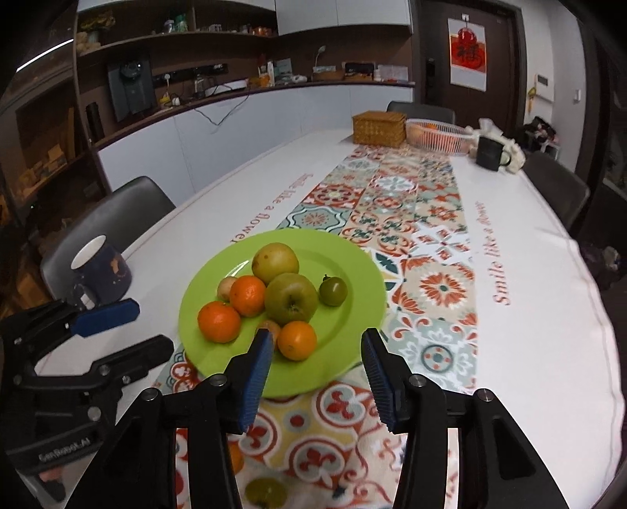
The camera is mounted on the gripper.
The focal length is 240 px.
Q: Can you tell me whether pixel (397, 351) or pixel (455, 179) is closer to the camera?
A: Pixel (397, 351).
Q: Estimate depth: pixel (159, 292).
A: 28.6 cm.
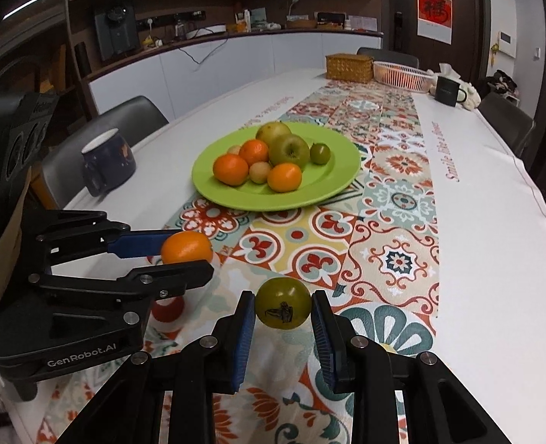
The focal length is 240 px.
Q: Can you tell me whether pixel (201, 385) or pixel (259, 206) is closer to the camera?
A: Pixel (201, 385).
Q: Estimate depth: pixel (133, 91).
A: 81.3 cm.
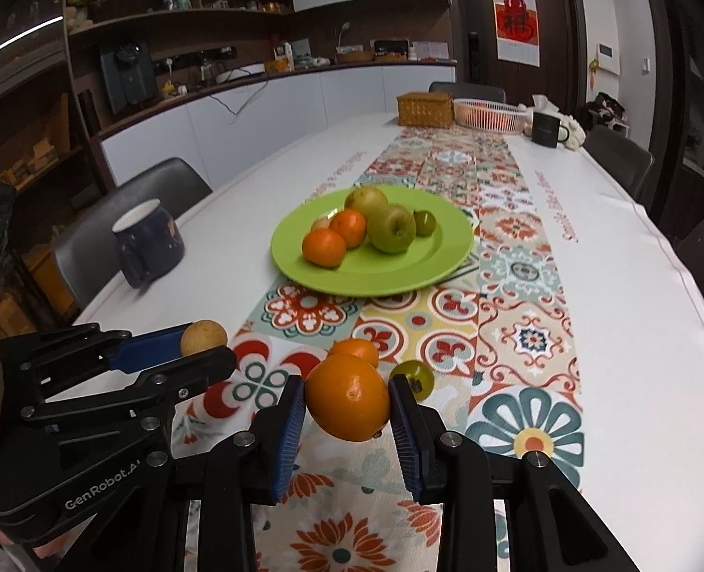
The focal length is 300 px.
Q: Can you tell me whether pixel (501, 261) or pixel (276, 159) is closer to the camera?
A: Pixel (501, 261).
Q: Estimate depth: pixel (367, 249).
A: 31.5 cm.
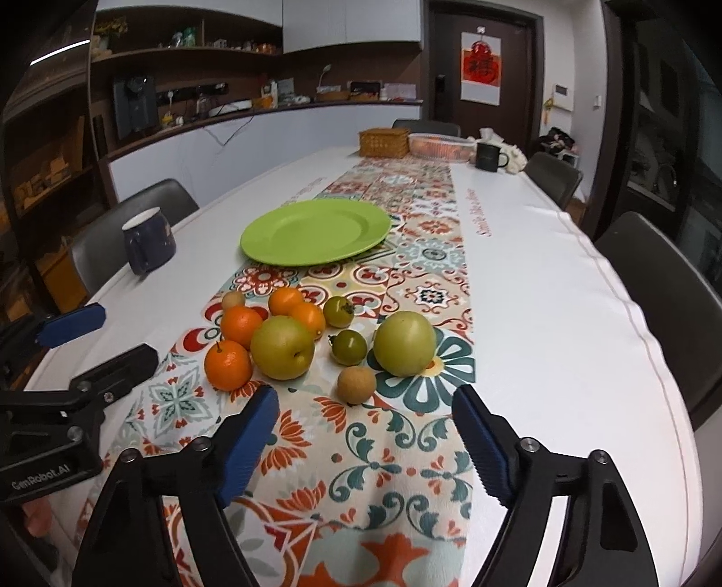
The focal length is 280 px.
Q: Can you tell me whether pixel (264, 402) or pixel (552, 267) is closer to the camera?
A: Pixel (264, 402).
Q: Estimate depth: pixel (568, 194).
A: 57.1 cm.
